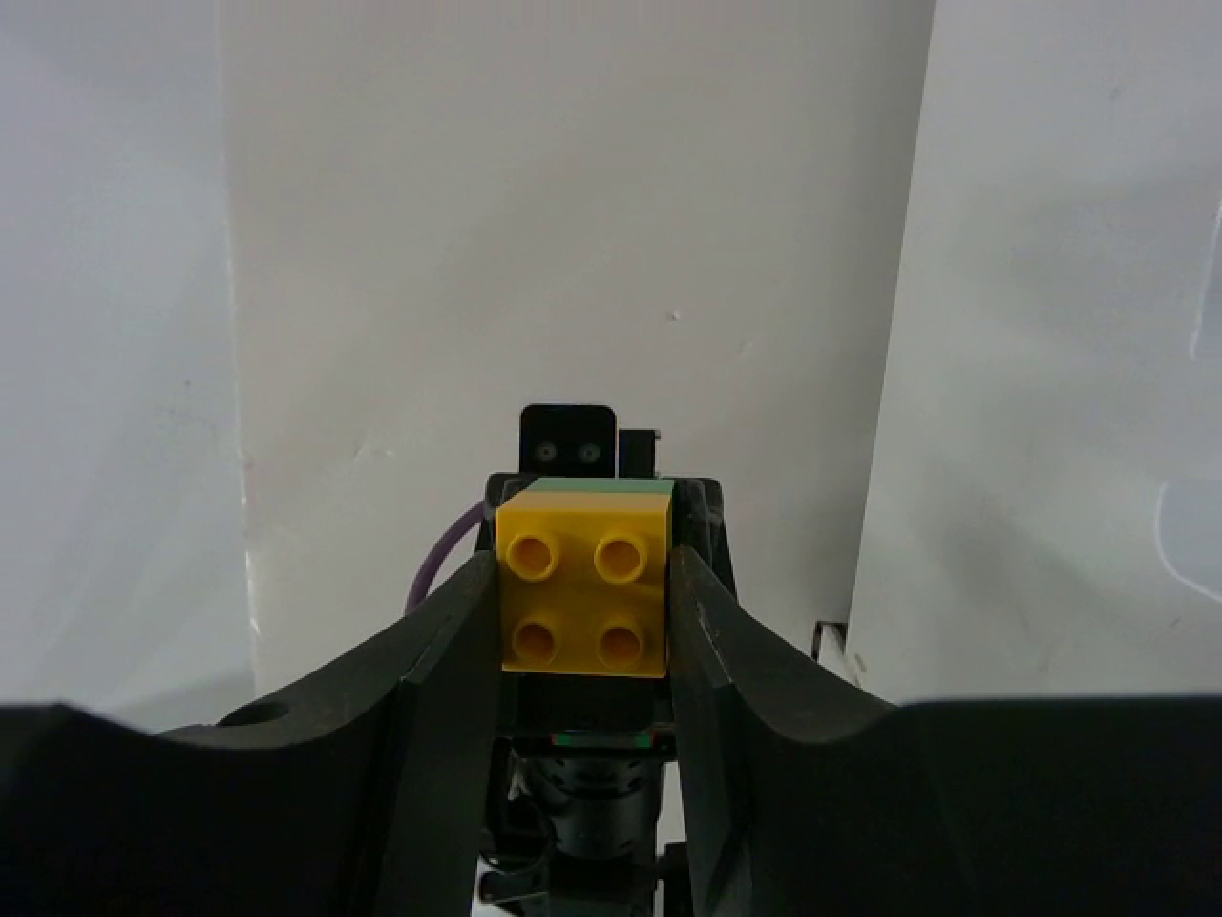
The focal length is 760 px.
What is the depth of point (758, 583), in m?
0.707
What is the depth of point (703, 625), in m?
0.100
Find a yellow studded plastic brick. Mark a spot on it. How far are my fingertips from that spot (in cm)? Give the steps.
Where the fingertips would meet: at (588, 561), depth ≈ 14.9 cm
Yellow studded plastic brick: at (579, 553), depth ≈ 13.7 cm
Ahead = object depth − fingertip depth = 13.7 − 14.9 = -1.2 cm
Right of the fingertips ≈ -0.1 cm
Down from the fingertips ≈ -0.3 cm
Distance = √(ahead² + right² + down²) = √((-1.2)² + (-0.1)² + (-0.3)²) = 1.2 cm
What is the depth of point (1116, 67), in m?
0.300
